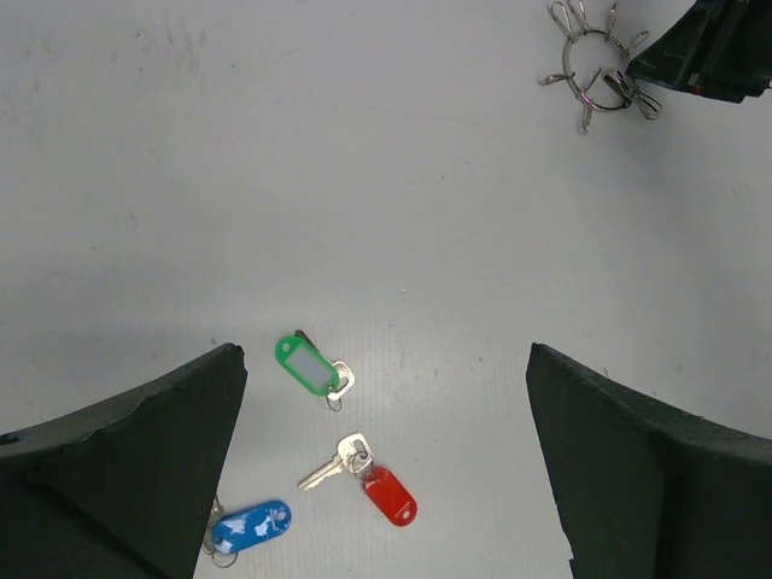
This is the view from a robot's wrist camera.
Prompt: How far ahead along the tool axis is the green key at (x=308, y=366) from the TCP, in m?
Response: That'd be 0.082 metres.

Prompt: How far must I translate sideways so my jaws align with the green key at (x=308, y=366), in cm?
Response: 5.3 centimetres to the left, roughly.

